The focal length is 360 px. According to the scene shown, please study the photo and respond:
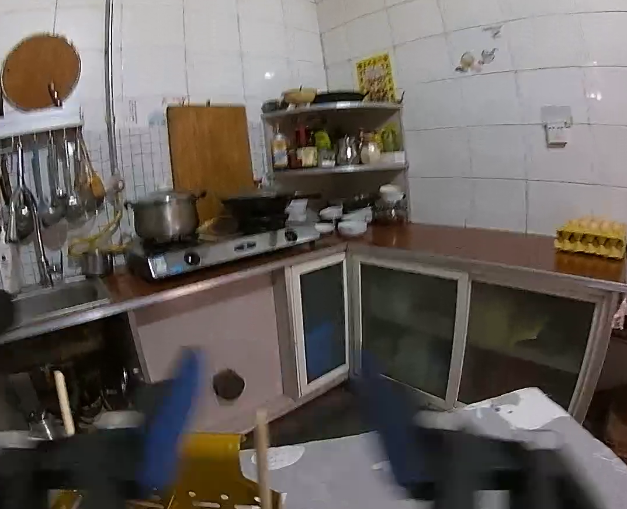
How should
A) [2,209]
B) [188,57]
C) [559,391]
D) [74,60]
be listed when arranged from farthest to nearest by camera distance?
[188,57] → [74,60] → [2,209] → [559,391]

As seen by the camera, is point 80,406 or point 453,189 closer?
point 80,406

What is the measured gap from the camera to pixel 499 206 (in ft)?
5.058

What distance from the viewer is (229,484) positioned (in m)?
0.188

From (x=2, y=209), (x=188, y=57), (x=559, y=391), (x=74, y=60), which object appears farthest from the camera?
(x=188, y=57)

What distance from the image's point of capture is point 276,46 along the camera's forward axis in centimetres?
185.7

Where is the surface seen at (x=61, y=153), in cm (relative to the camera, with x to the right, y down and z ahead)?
(-100.5, -41.8, 115.4)

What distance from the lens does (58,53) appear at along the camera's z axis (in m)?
1.067

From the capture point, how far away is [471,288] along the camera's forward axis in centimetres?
114.9

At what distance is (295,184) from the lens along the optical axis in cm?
200.9

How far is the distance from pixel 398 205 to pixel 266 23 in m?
1.304

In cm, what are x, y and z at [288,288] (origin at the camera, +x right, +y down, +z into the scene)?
(-9.2, 12.6, 135.1)

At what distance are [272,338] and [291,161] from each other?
957mm

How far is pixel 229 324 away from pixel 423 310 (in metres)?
0.728

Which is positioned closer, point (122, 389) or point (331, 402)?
point (122, 389)

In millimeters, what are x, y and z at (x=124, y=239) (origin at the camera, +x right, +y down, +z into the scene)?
(-827, -67, 1427)

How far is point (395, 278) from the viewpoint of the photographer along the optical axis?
1400 mm

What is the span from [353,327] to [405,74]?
1.343 m

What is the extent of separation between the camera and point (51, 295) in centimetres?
100.8

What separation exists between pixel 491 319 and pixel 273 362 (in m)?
0.863

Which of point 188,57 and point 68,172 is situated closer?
point 68,172

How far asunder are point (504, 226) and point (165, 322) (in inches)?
59.17

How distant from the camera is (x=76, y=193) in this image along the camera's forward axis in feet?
3.958
